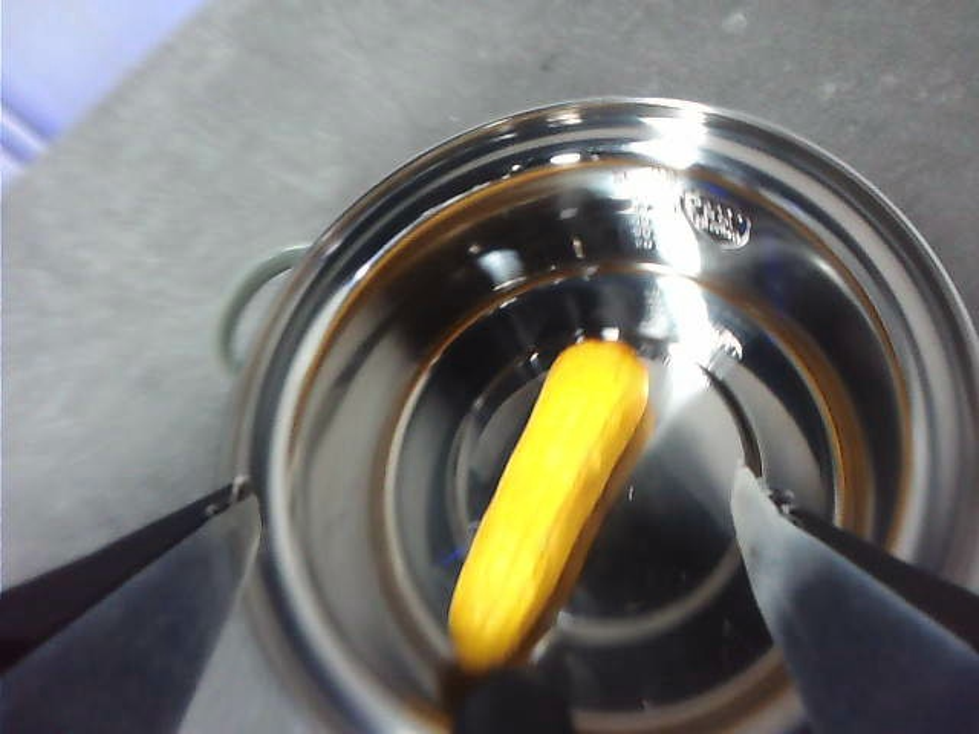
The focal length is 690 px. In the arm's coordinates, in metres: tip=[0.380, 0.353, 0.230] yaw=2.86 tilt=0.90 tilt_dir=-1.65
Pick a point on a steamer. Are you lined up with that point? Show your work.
Steamer: at (383, 276)
Where the gripper would land if it went straight down: (595, 624)
Offset right in the picture ~ -0.067 m
Offset up in the picture ~ 0.118 m
Picture right, in the arm's axes = (cos(yaw), sin(yaw)) = (cos(2.86), sin(2.86)) = (-0.961, 0.278)
Picture up, in the arm's axes = (-sin(yaw), cos(yaw)) = (-0.278, -0.961)
Move = offset right * picture right + offset up * picture up = -0.067 * (-0.961, 0.278) + 0.118 * (-0.278, -0.961) = (0.032, -0.132) m
New position = tip + move = (0.380, 0.353) + (0.032, -0.132) = (0.412, 0.221) m
Distance to move = sqrt(0.032**2 + (-0.132)**2) = 0.136 m
Lined up (within 0.02 m)? 0.136 >= 0.02, so no
